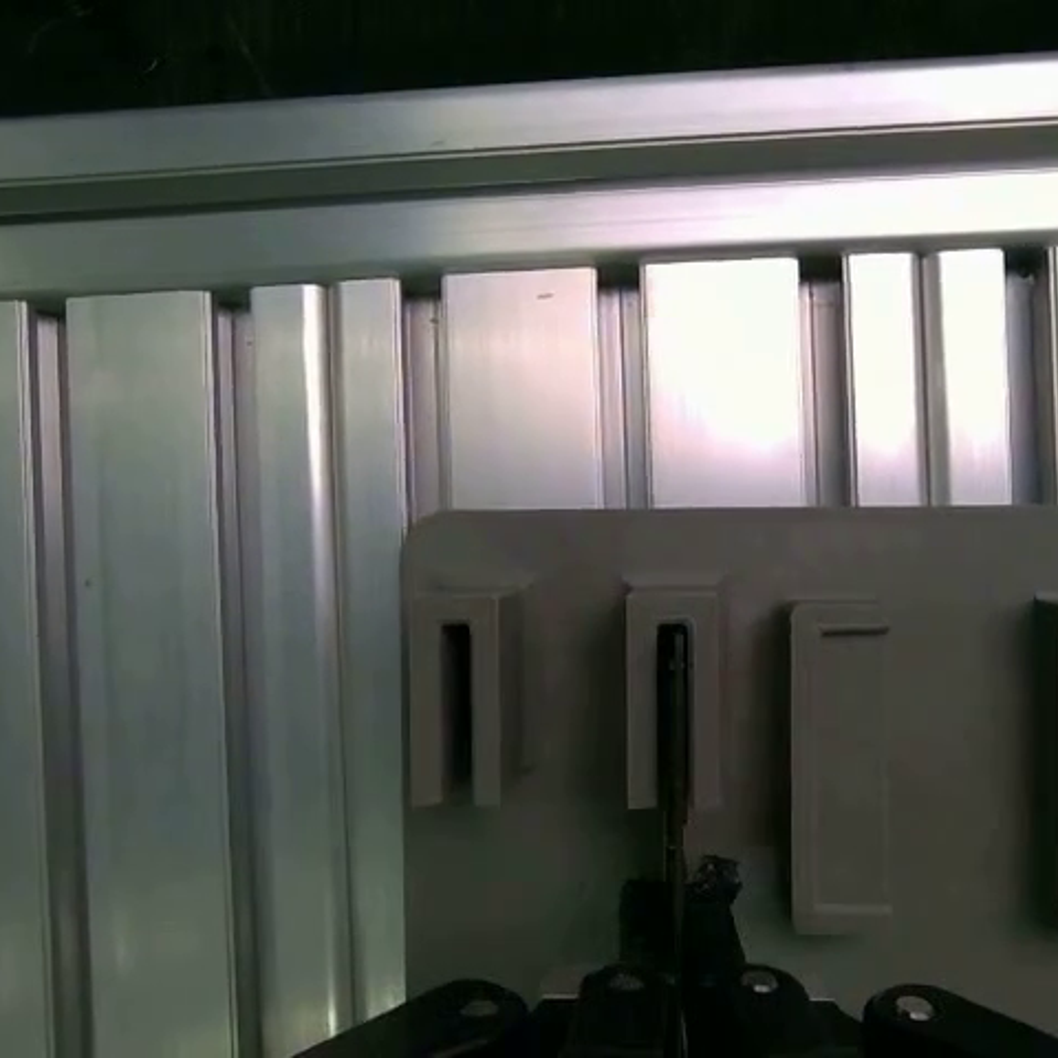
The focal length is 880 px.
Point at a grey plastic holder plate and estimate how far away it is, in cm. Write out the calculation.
Position in the image: (1003, 743)
Opposite edges: (859, 510), (859, 1006)
Size in pixels = 1006 - 510 = 496 px
Actual size ~ 9.4 cm
Distance = focal length * actual size / size in pixels = 880 * 9.4 / 496 = 16.7 cm
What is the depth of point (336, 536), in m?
0.176
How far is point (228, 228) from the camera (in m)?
0.177
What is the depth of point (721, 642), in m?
0.162
